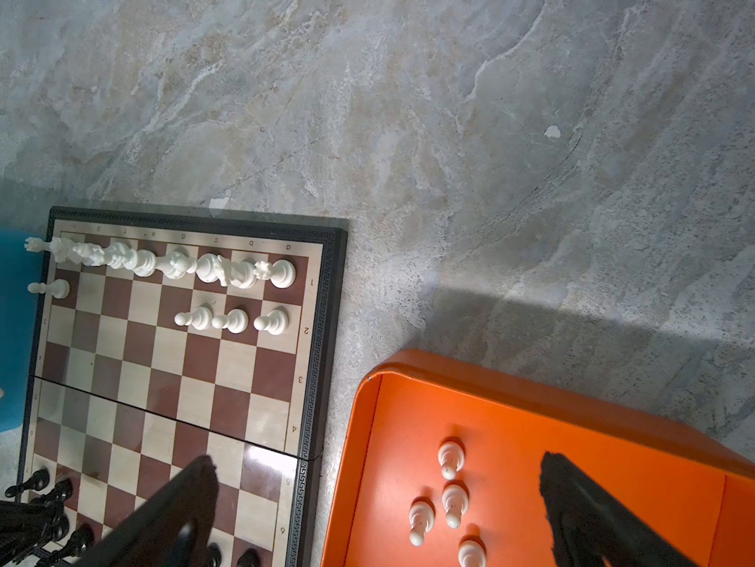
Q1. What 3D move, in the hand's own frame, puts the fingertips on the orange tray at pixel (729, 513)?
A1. Right 17.2 cm, down 7.6 cm, forward 3.1 cm

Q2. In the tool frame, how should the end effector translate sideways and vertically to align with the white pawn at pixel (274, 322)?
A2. Left 6.4 cm, down 3.0 cm

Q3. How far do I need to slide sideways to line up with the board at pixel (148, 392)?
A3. Left 17.6 cm

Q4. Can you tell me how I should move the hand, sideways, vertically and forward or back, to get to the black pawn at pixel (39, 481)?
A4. Left 28.6 cm, down 17.8 cm, forward 12.2 cm

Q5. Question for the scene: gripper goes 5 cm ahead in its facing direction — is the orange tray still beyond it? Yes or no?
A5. No

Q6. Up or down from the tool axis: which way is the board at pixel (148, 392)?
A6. Down

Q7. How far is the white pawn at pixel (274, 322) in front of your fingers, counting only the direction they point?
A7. About 12.3 cm

